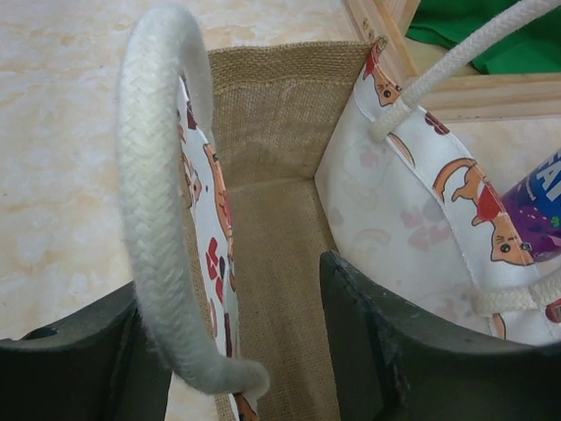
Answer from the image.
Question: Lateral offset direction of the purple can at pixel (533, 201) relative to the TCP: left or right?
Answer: right

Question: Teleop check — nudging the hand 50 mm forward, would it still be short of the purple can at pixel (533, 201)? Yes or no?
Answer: Yes.

